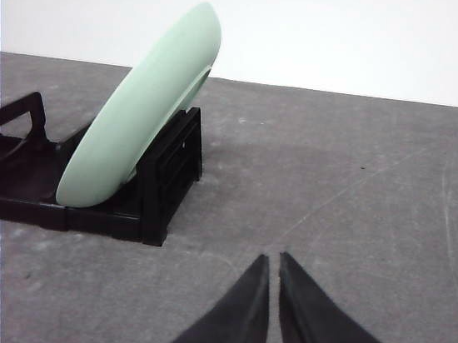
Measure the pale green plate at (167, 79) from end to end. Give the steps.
Physical span ≈ 17.2 cm
Edges: (66, 205), (216, 17)
Apparent span = √((216 − 66)² + (205 − 17)²) = 241 px
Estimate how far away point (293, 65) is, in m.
0.682
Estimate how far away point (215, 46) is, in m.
0.284
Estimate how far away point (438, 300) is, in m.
0.281
